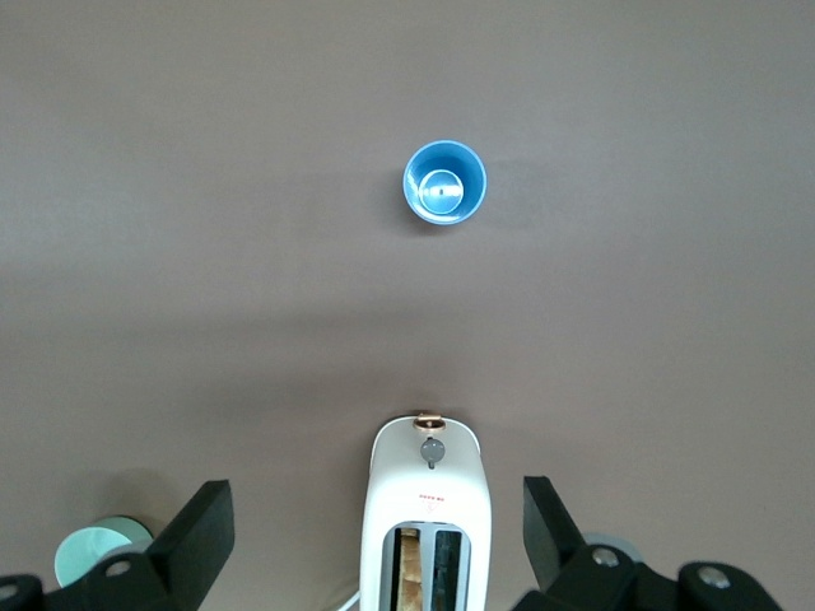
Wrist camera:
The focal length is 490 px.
| the white toaster at <427, 522> left/right from fingers | right by 3.0 cm |
| tool tip to the white toaster at <427, 522> along axis | 30.3 cm |
| Tool tip up/down in camera frame to the white toaster at <427, 522> | down |
